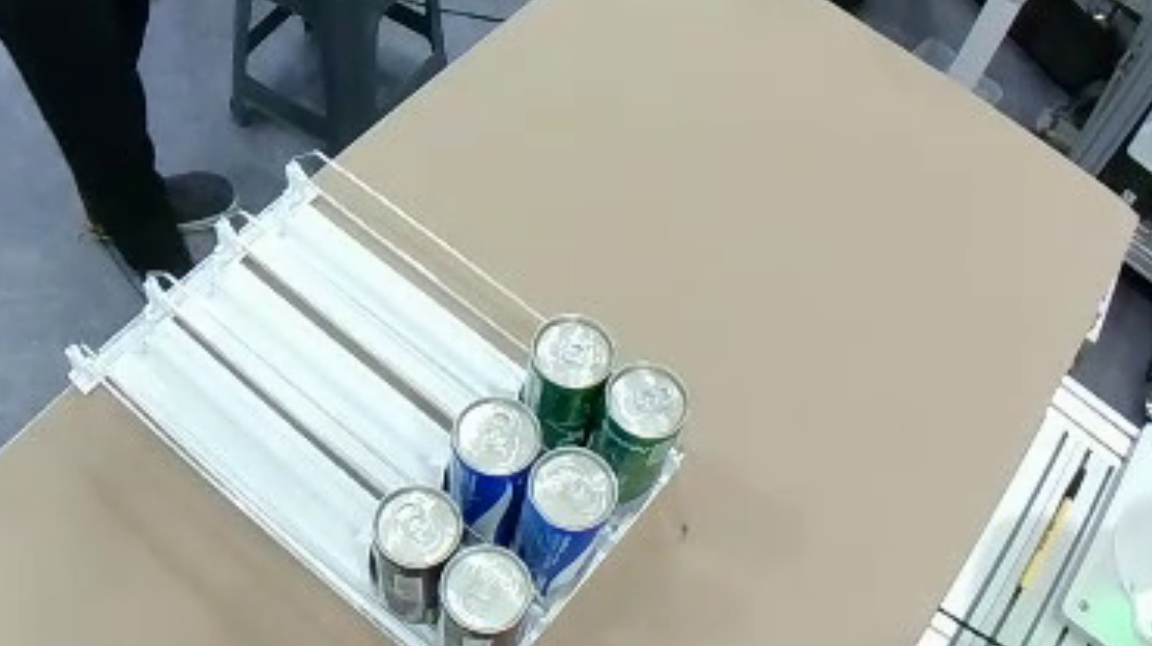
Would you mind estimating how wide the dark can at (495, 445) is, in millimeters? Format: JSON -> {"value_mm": 45}
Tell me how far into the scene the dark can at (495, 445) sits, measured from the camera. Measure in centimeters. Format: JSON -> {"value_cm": 64.2}
